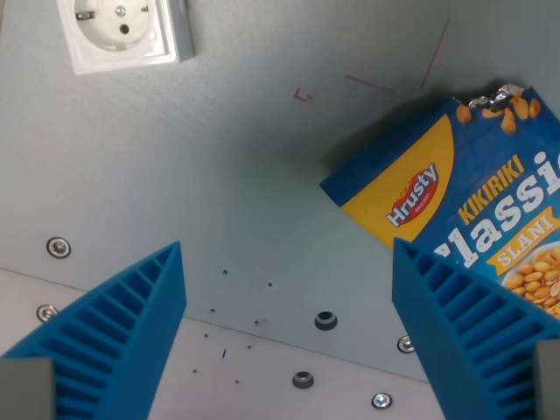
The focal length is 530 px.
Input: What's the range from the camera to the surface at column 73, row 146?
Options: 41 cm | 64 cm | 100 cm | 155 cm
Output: 41 cm
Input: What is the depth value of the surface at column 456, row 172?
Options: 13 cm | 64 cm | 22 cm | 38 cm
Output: 38 cm
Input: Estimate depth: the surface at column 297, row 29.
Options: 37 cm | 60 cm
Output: 37 cm
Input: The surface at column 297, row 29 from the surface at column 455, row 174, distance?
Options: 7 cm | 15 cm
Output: 15 cm
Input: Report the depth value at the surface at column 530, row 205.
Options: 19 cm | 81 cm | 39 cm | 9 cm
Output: 39 cm
